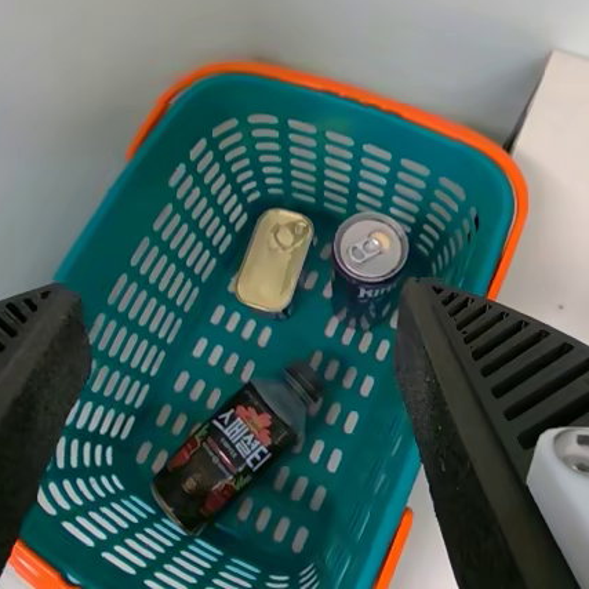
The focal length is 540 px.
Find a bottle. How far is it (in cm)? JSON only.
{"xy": [257, 424], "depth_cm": 43.8}
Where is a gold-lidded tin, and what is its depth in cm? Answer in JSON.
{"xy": [282, 237], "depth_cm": 51.8}
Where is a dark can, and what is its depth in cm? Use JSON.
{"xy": [370, 247], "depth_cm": 40.0}
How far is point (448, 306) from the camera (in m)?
0.108
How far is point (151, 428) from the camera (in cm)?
51.6
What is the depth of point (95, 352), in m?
0.417
